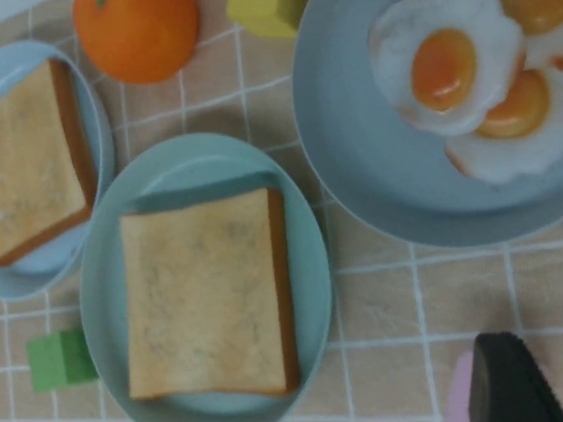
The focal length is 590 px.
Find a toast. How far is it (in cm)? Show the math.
Position in the image: (27, 150)
Opposite edges: (16, 84), (45, 242)
Span in the image = √((45 − 16)² + (242 − 84)²) = 161 px
Actual span ≈ 12.2 cm
Depth = focal length × actual span / span in the image = 590 × 12.2 / 161 = 44.7 cm
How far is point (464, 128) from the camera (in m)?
0.294
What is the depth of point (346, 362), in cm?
32.8
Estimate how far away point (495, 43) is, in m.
0.285
